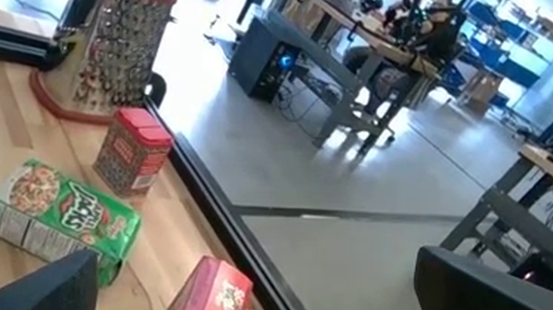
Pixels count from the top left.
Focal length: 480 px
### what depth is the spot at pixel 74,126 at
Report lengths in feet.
2.0 feet or so.

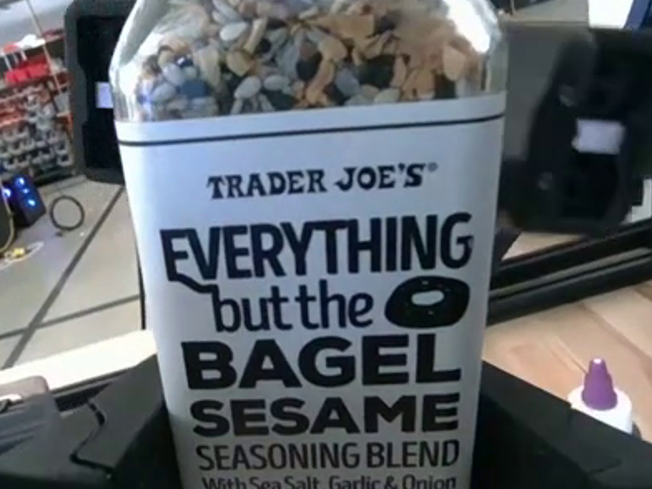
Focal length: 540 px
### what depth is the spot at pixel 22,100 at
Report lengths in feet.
13.0 feet or so.

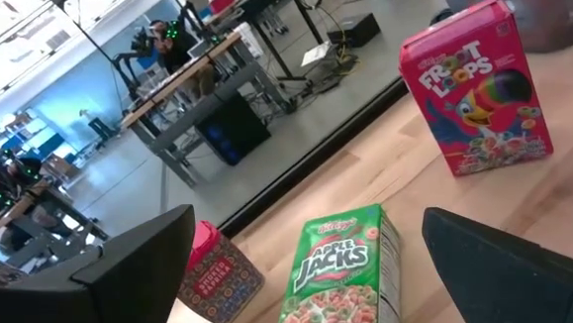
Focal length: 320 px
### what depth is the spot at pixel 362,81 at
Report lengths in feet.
8.8 feet or so.

